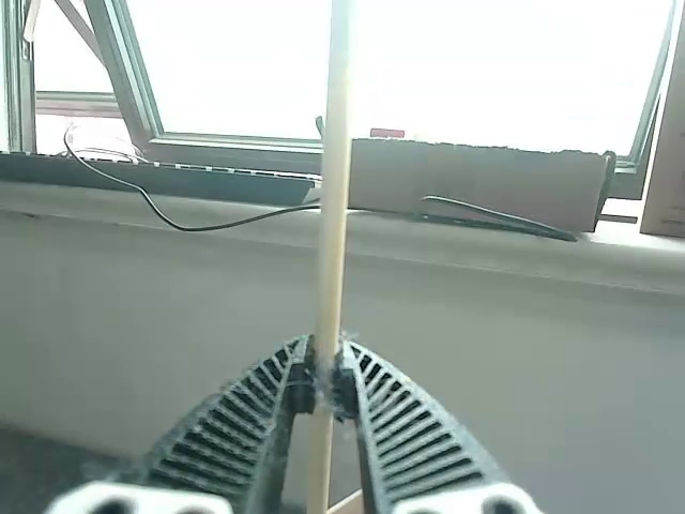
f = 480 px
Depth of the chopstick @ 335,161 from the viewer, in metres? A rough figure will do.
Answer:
0.11 metres.
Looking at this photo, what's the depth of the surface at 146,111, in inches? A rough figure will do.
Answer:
32 inches.
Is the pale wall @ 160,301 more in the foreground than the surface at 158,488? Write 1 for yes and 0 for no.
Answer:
0
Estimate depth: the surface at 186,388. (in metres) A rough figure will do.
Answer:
0.48 metres.
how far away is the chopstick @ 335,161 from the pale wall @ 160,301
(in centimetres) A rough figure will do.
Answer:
42 centimetres.
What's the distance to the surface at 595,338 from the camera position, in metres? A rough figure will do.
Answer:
0.35 metres.
